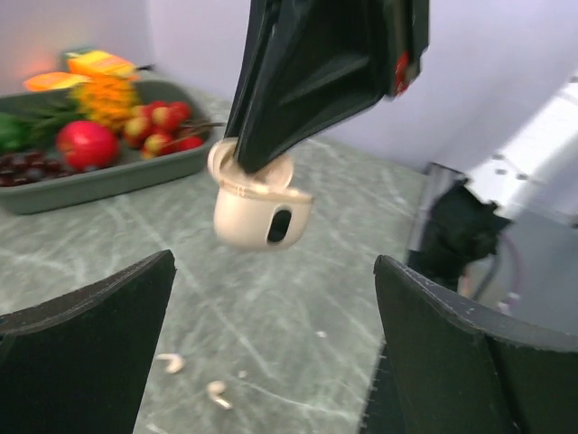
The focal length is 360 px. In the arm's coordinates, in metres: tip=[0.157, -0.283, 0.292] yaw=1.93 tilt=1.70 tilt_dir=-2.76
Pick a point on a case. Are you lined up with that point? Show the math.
Case: pixel (259, 206)
Where the gripper would land if lowered straight down: below the image
Error right in the image ~ -0.009 m
Error up in the image ~ 0.022 m
Image right, in the arm's axes = (cos(yaw), sin(yaw)) = (cos(1.93), sin(1.93)) = (-0.352, 0.936)
Image up, in the arm's axes = (-sin(yaw), cos(yaw)) = (-0.936, -0.352)
Move = error right * image right + error up * image up = -0.009 * (-0.352, 0.936) + 0.022 * (-0.936, -0.352) = (-0.017, -0.016) m
Goal = tip + move = (0.157, -0.283) + (-0.017, -0.016) = (0.140, -0.299) m
Distance to move = sqrt((-0.017)**2 + (-0.016)**2) = 0.023 m
Lined up (within 0.02 m)? 0.023 >= 0.02, so no
